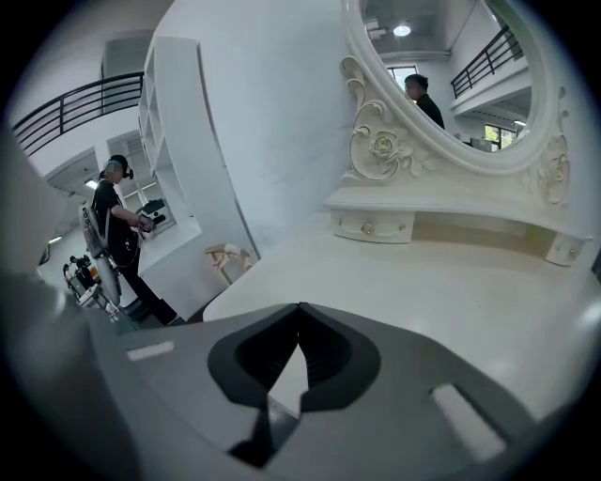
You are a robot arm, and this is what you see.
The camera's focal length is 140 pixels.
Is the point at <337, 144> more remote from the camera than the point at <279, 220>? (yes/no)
No
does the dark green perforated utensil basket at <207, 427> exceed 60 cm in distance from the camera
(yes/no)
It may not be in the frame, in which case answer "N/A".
N/A
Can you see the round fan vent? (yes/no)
No
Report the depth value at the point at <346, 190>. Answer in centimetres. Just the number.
35.9
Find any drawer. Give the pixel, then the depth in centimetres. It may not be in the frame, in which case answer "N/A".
<368, 227>, 28.8 cm
